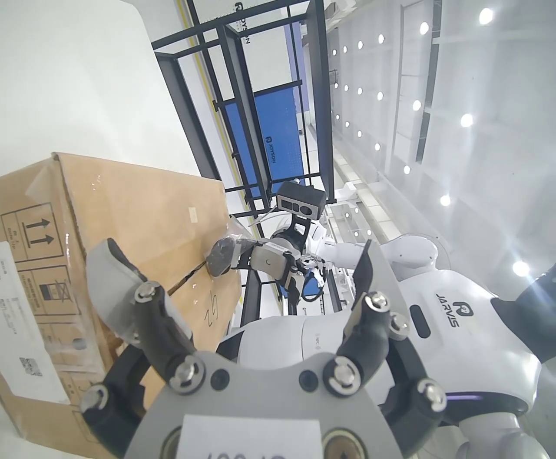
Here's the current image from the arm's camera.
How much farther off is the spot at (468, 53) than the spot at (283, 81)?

Roughly 1.11 m

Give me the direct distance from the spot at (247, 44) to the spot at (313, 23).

Roughly 2.06 m

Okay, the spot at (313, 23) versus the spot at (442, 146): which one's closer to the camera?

The spot at (313, 23)

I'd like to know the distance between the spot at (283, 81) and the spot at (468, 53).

Roughly 4.28 m

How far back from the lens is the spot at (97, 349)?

Roughly 0.12 m

